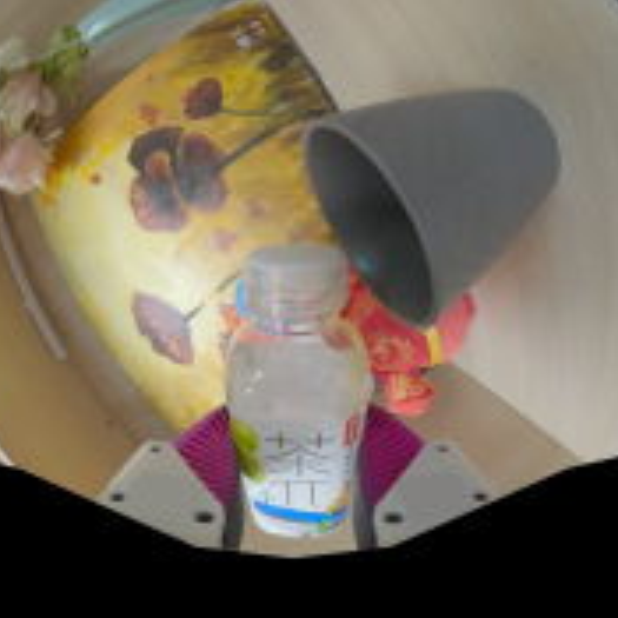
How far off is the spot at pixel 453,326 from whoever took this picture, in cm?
24 cm
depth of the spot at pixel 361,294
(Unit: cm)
26 cm
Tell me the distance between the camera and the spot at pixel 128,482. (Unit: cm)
7 cm
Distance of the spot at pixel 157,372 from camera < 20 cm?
nope
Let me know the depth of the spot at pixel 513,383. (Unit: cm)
25 cm
